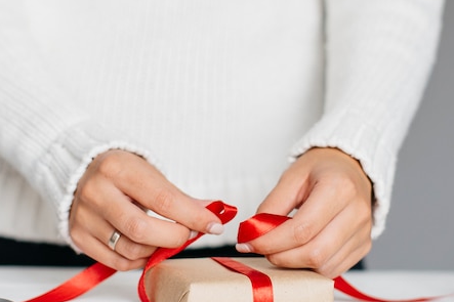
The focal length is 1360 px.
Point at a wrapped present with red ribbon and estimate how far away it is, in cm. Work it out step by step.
Pixel: (238, 294)
Opposite edges: (143, 288), (332, 300)
Size in pixels = √((332 − 143)² + (300 − 288)²) = 189 px
Actual size ≈ 11.5 cm
Distance = focal length × actual size / size in pixels = 1360 × 11.5 / 189 = 82.8 cm
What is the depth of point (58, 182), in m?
0.963
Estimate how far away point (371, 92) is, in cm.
104.3
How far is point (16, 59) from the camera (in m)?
1.038
